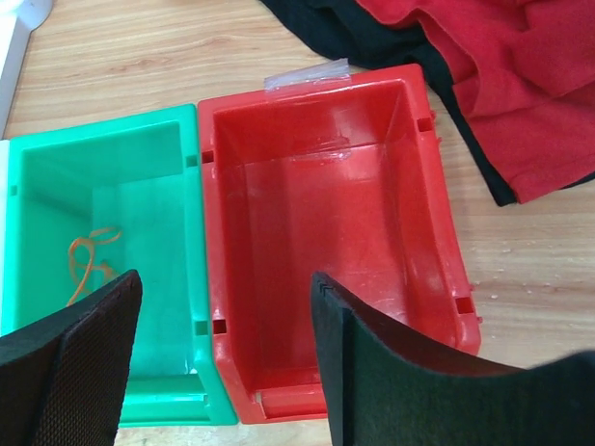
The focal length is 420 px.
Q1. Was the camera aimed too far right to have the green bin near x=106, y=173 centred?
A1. Yes.

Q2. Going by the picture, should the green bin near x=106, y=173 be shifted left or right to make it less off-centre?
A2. Right.

